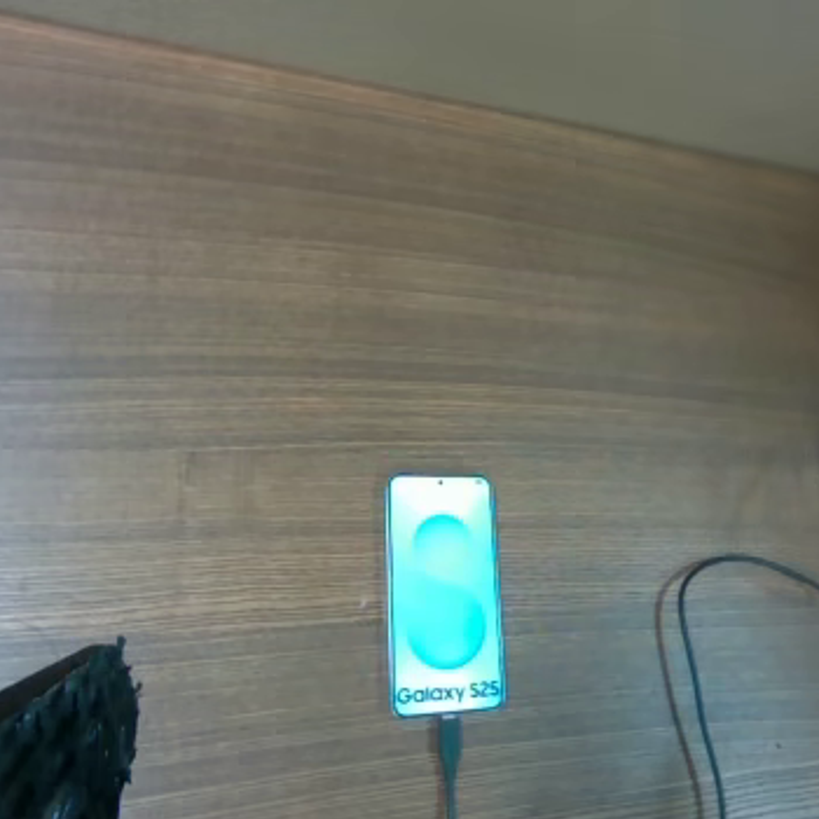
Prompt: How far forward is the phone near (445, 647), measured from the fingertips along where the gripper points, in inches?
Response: Approx. 11 in.

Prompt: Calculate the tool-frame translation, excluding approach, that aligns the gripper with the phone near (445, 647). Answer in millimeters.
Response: It's 35 mm left and 254 mm down.

